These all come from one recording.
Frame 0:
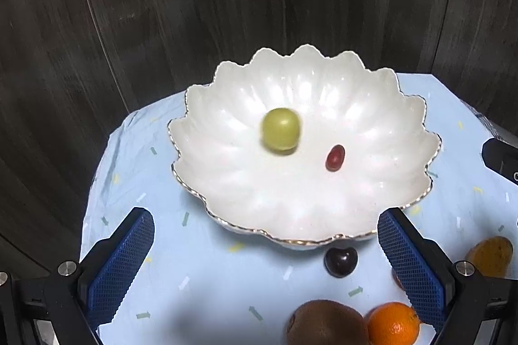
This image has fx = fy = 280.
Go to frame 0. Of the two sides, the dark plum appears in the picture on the right.
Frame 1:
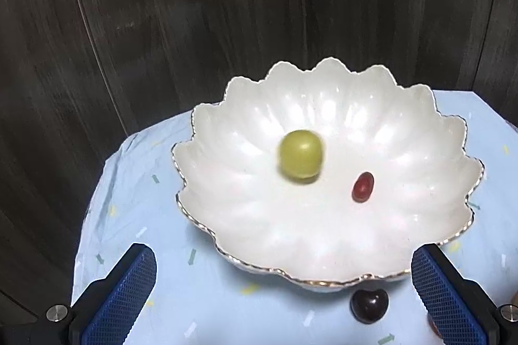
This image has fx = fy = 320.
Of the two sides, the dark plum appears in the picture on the right.
